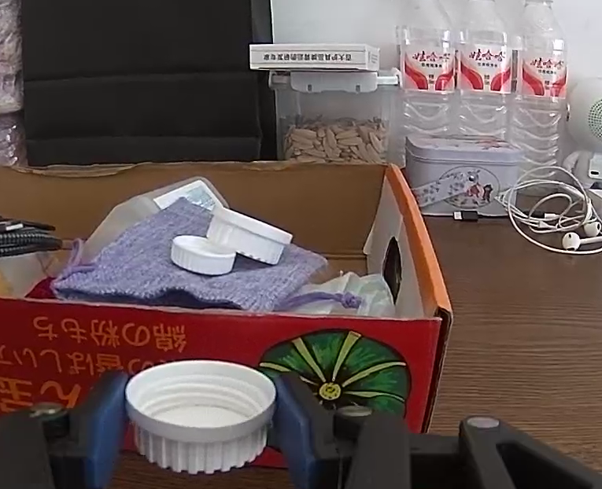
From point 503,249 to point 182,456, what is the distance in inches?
14.98

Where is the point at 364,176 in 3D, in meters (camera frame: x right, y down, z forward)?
(0.044, -0.046, 0.400)

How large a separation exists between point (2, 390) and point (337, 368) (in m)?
0.136

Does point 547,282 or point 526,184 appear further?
point 526,184

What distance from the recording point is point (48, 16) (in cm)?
52.8

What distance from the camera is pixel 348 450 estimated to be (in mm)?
96

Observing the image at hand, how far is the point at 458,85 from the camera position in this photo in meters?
0.575

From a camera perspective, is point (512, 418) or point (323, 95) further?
point (323, 95)

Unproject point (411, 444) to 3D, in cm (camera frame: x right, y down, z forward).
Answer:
(2.0, 3.4, 9.7)

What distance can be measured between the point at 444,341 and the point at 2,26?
0.562 meters

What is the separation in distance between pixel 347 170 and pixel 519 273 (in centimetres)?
14.6

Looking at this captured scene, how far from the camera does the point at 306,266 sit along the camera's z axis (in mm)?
280

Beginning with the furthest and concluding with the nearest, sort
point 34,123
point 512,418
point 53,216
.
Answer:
point 34,123, point 53,216, point 512,418

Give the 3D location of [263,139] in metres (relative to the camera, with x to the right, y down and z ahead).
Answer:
(-0.035, -0.100, 0.551)

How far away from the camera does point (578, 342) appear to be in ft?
1.023

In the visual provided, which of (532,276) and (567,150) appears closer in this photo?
(532,276)

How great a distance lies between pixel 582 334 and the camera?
321mm

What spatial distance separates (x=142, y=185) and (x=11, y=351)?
227 mm

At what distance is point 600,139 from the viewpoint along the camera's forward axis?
0.557 meters

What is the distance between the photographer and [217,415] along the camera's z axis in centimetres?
12.4

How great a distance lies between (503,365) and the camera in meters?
0.292

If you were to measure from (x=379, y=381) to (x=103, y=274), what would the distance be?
120mm

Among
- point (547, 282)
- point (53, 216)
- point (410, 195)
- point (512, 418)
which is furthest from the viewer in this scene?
point (53, 216)
